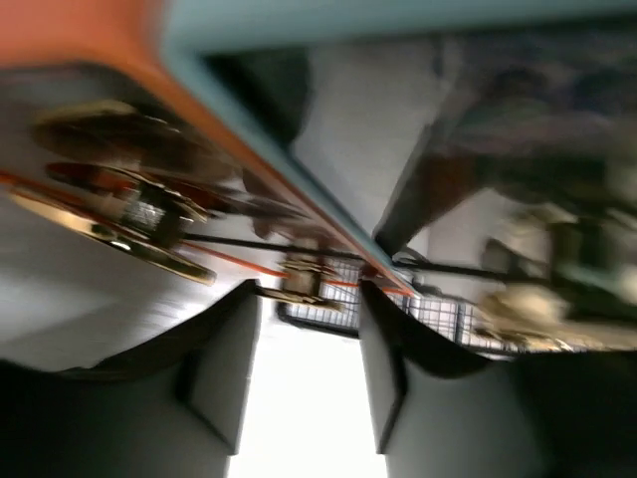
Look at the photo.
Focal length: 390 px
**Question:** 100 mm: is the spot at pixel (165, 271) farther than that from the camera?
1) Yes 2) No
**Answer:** 1)

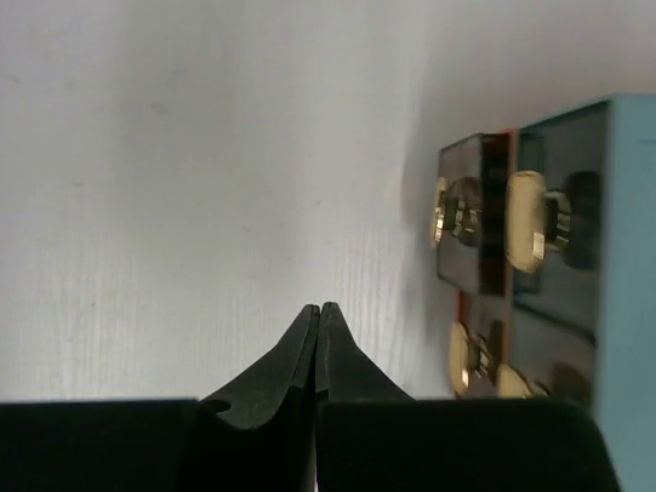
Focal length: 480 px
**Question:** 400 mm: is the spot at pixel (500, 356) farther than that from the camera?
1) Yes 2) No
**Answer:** 2)

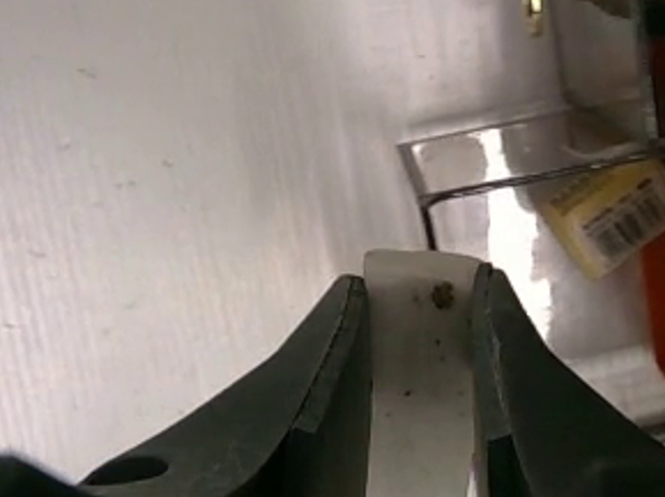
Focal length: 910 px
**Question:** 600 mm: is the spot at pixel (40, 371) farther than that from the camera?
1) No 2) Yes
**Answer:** 1)

